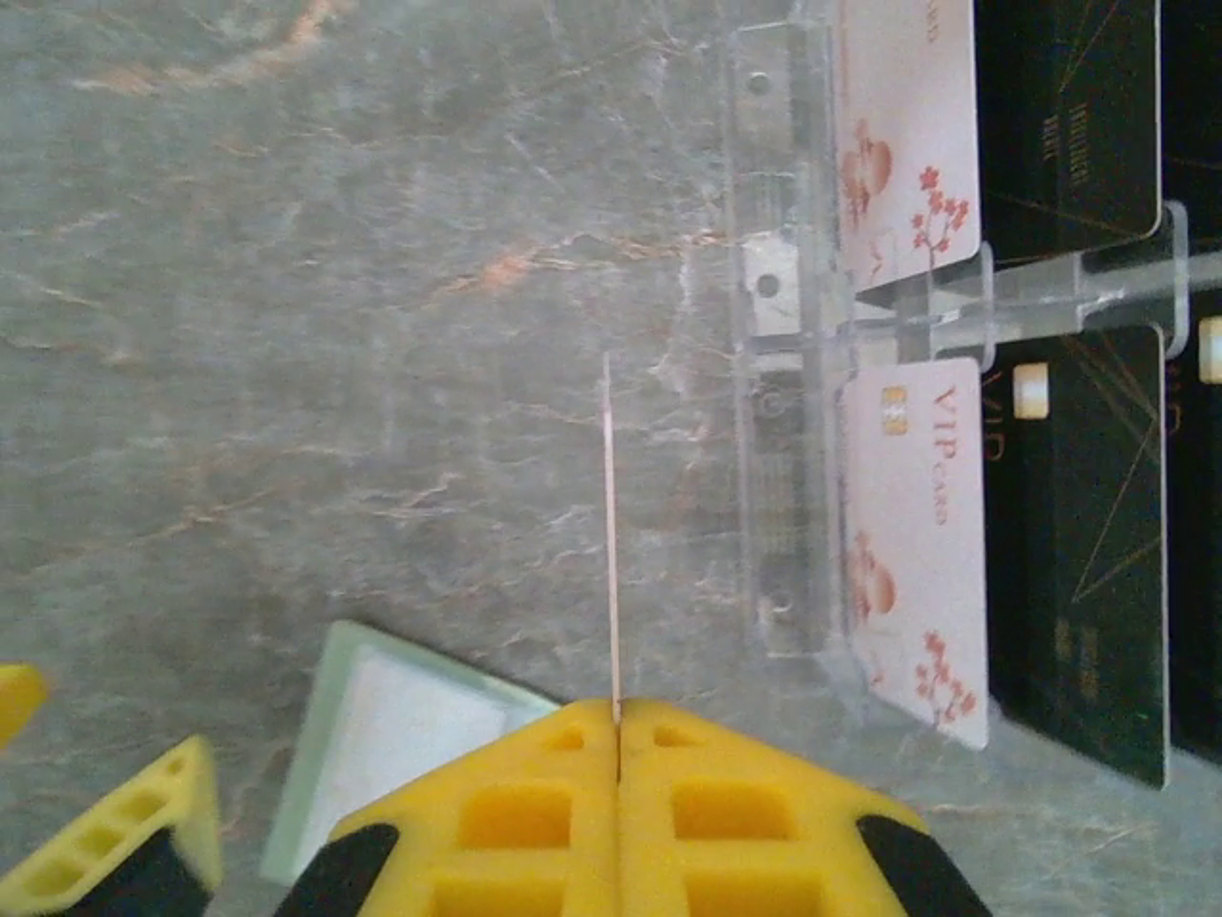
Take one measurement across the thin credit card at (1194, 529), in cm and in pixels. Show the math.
True size ≈ 8.2 cm
Opposite edges: (1194, 297), (1194, 749)
Apparent size = 749 − 297 = 452 px
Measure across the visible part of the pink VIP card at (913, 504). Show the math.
True size ≈ 8.5 cm
Opposite edges: (909, 365), (920, 716)
Apparent size = √((920 − 909)² + (716 − 365)²) = 351 px
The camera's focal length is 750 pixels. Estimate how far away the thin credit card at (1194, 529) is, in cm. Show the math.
Depth = focal length × true size / apparent size = 750 × 8.2 / 452 = 13.6 cm
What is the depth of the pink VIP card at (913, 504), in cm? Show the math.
Depth = focal length × true size / apparent size = 750 × 8.5 / 351 = 18.2 cm
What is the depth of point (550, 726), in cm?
8.2
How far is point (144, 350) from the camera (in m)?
0.28
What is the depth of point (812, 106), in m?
0.23
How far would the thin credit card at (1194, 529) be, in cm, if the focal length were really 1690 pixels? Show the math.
Depth = focal length × true size / apparent size = 1690 × 8.2 / 452 = 30.7 cm
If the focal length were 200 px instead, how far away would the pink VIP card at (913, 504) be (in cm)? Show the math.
Depth = focal length × true size / apparent size = 200 × 8.5 / 351 = 4.8 cm
